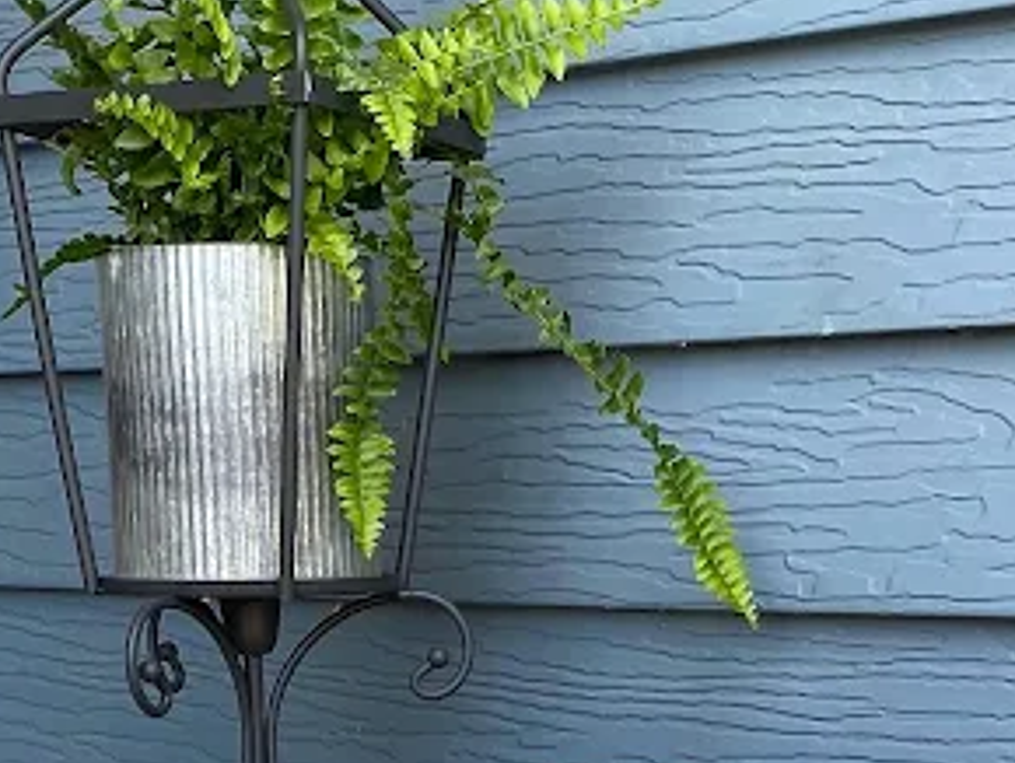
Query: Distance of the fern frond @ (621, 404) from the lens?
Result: 1.84 meters.
